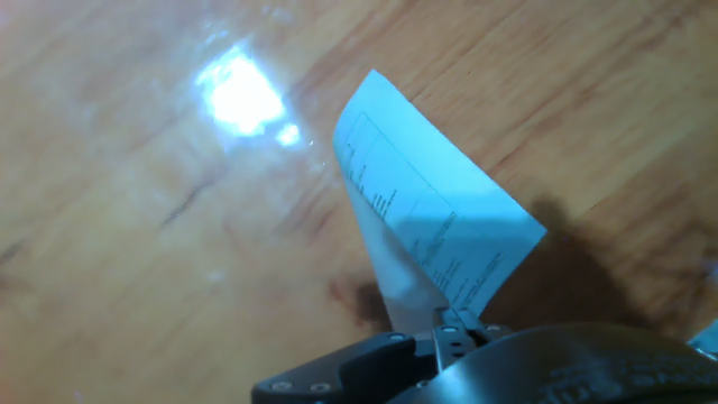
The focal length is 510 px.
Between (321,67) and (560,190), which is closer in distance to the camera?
(321,67)

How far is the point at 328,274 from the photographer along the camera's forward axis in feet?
1.432

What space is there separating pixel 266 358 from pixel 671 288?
377 millimetres

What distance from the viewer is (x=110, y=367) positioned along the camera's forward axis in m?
0.420

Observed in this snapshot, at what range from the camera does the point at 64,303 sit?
1.352ft

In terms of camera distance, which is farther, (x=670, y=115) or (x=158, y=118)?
(x=670, y=115)

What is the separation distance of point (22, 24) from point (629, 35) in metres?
0.502

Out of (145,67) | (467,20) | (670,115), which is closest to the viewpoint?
(145,67)

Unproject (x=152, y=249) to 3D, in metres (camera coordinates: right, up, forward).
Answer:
(-0.176, -0.037, 0.417)

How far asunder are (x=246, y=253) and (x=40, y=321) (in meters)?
0.171

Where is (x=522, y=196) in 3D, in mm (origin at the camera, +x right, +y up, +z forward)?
(139, 6, 451)

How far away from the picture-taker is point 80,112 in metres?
0.403

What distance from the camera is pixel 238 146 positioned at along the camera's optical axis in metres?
0.419

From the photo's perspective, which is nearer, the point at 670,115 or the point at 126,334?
the point at 126,334

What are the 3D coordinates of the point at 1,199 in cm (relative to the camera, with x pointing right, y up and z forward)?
(-28.8, 0.4, 40.1)

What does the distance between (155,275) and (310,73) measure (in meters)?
0.210

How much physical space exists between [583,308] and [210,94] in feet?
1.242

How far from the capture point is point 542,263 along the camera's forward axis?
1.505 feet

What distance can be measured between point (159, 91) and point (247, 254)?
0.489 ft

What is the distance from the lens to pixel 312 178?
16.87 inches

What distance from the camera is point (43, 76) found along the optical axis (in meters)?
0.398

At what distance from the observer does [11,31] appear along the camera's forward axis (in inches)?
15.45

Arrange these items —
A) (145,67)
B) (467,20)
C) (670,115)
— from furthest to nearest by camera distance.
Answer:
1. (670,115)
2. (467,20)
3. (145,67)
